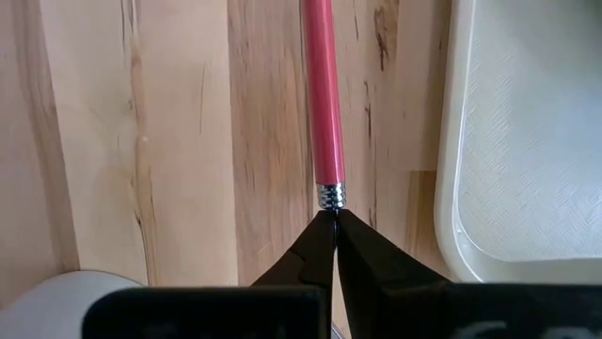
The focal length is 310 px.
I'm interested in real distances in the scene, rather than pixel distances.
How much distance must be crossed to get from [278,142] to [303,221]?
4.5cm

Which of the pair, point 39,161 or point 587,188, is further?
point 587,188

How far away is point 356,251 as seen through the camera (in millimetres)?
74

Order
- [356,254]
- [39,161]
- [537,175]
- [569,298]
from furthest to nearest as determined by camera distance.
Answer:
[537,175] > [39,161] > [356,254] > [569,298]

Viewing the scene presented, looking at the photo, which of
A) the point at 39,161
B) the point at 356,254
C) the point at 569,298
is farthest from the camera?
the point at 39,161

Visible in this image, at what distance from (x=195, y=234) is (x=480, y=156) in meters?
0.162

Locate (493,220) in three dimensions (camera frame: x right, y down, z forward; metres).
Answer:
(0.109, 0.030, 0.178)

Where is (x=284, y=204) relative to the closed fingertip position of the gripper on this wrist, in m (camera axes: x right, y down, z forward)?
(-0.023, 0.000, 0.056)

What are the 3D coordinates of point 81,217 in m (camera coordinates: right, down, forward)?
(-0.118, 0.025, 0.158)

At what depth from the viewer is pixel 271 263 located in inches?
6.75

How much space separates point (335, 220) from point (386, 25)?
0.109m

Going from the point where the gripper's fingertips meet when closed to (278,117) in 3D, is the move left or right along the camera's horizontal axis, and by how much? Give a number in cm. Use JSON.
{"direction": "left", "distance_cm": 2.5}

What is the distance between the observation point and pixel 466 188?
0.173 meters

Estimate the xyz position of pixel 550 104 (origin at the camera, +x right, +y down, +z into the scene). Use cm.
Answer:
(13.2, -3.6, 16.6)

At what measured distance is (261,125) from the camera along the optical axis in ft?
0.513

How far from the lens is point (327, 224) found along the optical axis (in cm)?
9.1

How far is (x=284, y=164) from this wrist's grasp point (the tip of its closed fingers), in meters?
0.061

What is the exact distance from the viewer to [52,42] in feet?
0.461

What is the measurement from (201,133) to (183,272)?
0.256 ft

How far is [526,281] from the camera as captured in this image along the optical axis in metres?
0.185

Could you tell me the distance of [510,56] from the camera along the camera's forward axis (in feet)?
0.522

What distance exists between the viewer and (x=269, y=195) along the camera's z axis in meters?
0.164

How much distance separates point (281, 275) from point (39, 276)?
0.573 feet

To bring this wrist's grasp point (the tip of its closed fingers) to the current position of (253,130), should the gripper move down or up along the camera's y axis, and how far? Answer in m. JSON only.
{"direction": "up", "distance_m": 0.039}

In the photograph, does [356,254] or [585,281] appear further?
[585,281]

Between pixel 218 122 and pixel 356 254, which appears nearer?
pixel 356 254

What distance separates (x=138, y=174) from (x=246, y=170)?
5.5 cm
